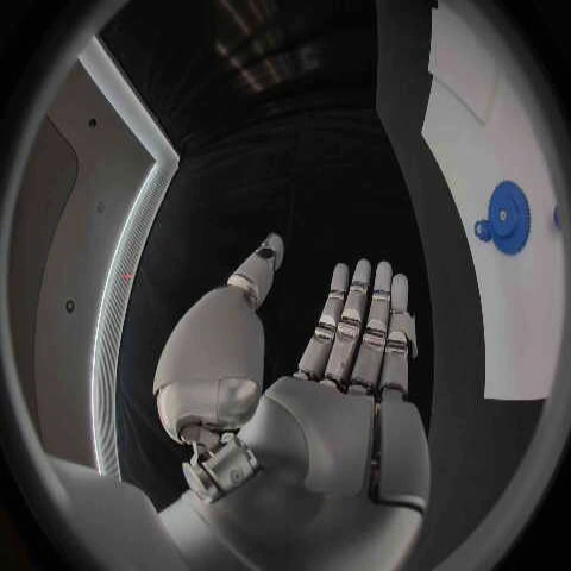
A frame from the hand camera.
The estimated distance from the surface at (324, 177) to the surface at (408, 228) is 42.4 cm.
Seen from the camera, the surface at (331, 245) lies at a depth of 60.9 cm.
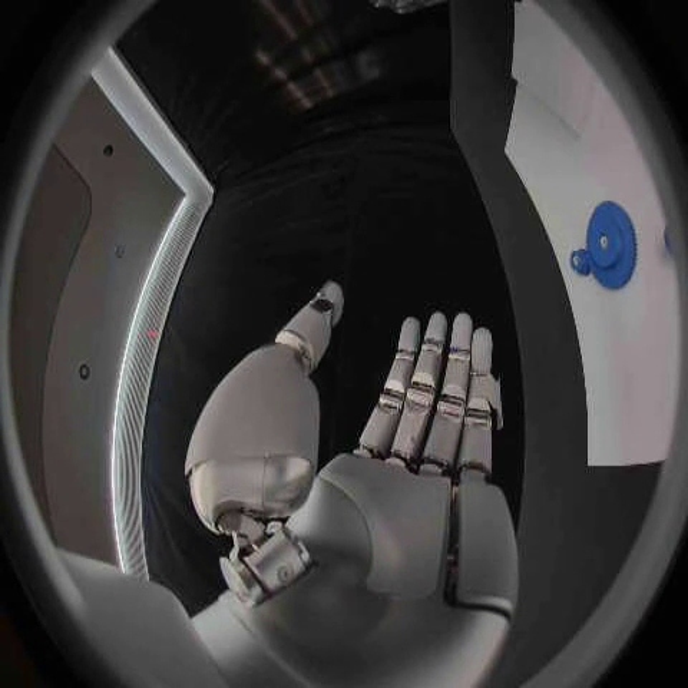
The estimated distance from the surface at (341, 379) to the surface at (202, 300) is 86.5 cm.
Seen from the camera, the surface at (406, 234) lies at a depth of 65.2 cm.
